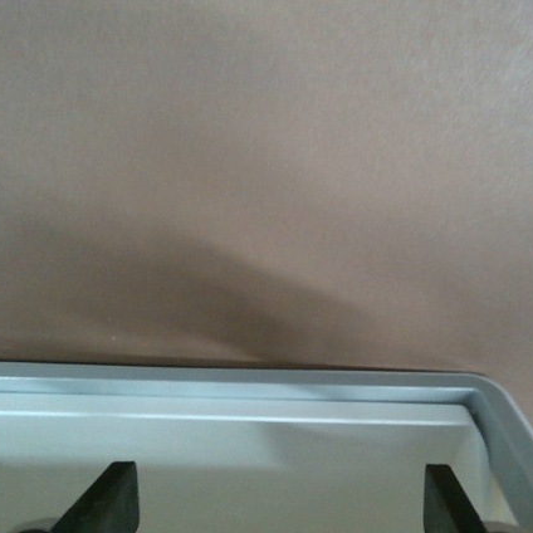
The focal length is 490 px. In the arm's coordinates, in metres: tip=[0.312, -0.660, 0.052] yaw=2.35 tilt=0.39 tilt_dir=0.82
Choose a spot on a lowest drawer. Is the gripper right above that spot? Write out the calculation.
Lowest drawer: pixel (283, 381)
Going straight down, the gripper lands at: (281, 491)
Offset right in the image ≈ -0.001 m
Offset up in the image ≈ 0.009 m
Image right, in the arm's axes = (cos(yaw), sin(yaw)) = (cos(2.35), sin(2.35)) = (-0.703, 0.711)
Image up, in the arm's axes = (-sin(yaw), cos(yaw)) = (-0.711, -0.703)
Move = offset right × image right + offset up × image up = -0.001 × (-0.703, 0.711) + 0.009 × (-0.711, -0.703) = (-0.006, -0.007) m
New position = tip + move = (0.312, -0.660) + (-0.006, -0.007) = (0.306, -0.667) m
Length of the move = √((-0.006)² + (-0.007)²) = 0.009 m
Lined up (within 0.02 m)? 0.009 < 0.02, so yes
